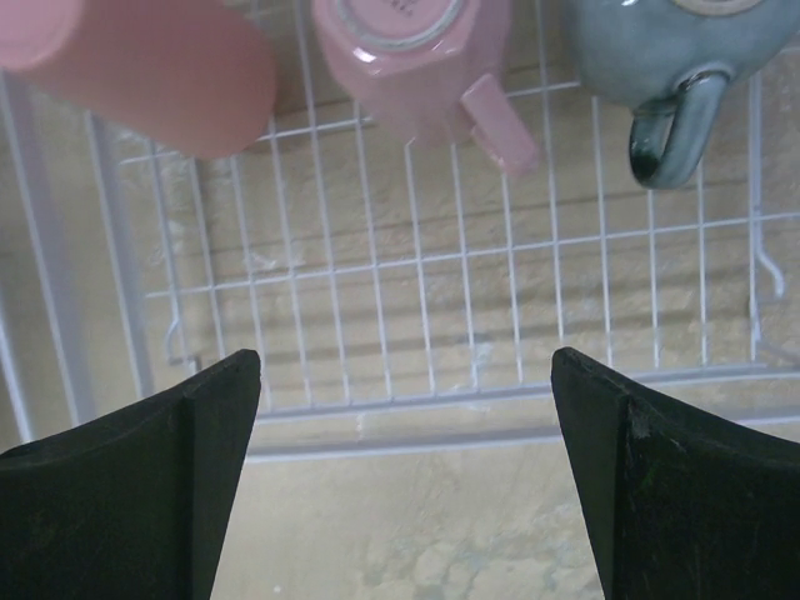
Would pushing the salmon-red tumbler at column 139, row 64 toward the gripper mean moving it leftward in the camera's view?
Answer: no
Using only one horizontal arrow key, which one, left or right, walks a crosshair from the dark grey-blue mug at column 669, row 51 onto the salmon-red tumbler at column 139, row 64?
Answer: left
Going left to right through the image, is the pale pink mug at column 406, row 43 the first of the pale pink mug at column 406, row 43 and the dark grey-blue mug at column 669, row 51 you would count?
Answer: yes
